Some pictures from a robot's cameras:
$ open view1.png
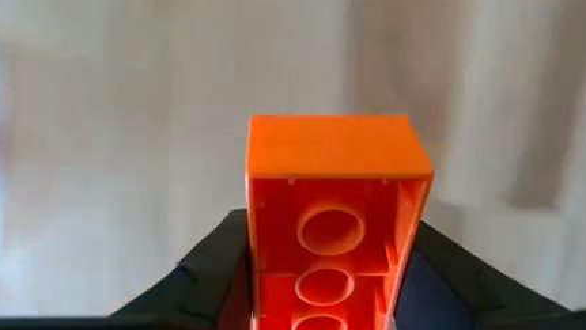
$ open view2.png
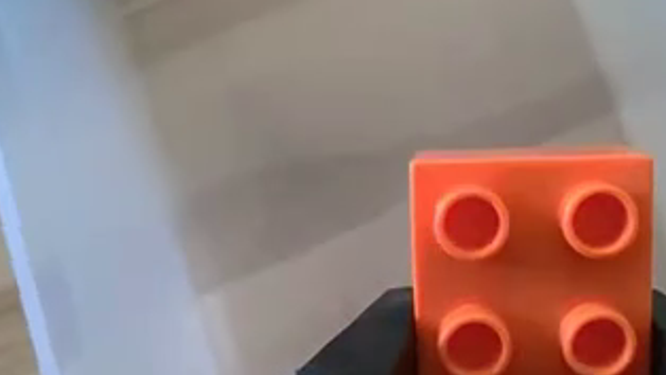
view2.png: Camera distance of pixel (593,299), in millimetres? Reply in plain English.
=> It's 82 mm away.
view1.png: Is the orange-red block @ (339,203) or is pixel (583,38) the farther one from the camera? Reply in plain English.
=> It's pixel (583,38).
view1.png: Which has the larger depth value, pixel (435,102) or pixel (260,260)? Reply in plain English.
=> It's pixel (435,102).
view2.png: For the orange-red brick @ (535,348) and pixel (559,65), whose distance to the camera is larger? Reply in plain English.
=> I'd go with pixel (559,65).
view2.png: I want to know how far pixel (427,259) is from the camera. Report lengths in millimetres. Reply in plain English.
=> Its depth is about 86 mm.
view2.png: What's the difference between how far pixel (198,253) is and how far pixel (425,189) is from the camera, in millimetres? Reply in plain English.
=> My estimate is 81 mm.
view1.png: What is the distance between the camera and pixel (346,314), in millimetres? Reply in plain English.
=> Maybe 98 mm.
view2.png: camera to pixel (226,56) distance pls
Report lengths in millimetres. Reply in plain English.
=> Somewhere near 176 mm.
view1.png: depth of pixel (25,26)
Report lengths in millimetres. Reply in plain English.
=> Roughly 169 mm from the viewpoint.
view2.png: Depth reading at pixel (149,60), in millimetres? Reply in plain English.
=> Depth: 177 mm.
